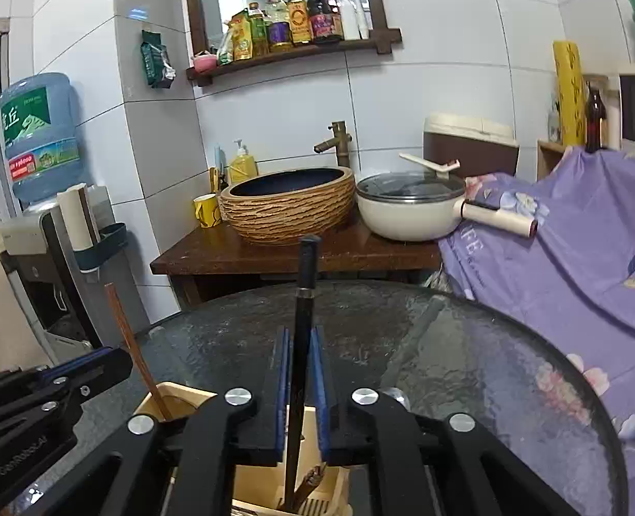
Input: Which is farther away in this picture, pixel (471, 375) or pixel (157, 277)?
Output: pixel (157, 277)
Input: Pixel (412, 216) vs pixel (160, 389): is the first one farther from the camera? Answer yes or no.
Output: yes
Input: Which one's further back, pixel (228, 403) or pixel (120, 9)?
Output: pixel (120, 9)
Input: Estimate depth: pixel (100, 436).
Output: 299 mm
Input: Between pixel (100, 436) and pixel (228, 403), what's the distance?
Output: 401 mm
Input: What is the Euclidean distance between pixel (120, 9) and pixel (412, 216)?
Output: 1038 mm
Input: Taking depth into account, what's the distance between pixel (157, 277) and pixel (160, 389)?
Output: 861 mm
